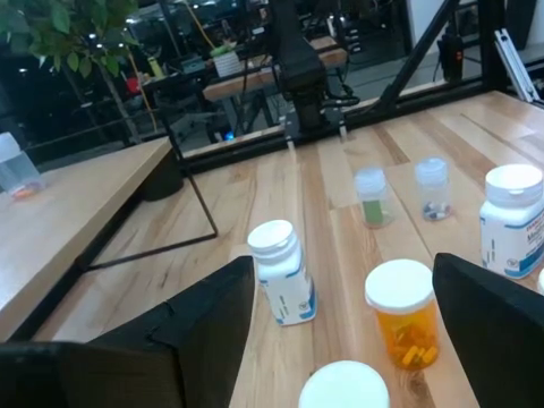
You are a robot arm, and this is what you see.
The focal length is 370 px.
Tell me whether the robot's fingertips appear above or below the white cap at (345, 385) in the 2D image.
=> above
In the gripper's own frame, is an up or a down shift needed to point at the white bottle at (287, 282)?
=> down
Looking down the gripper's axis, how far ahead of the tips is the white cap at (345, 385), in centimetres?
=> 4 cm
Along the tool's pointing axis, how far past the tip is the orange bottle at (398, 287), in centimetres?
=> 10 cm
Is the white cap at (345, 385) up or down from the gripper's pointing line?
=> down
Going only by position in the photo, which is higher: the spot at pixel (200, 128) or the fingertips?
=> the spot at pixel (200, 128)
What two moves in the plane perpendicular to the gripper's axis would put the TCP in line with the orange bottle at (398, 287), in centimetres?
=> right 5 cm and down 7 cm
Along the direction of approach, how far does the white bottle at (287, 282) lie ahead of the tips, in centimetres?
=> 16 cm
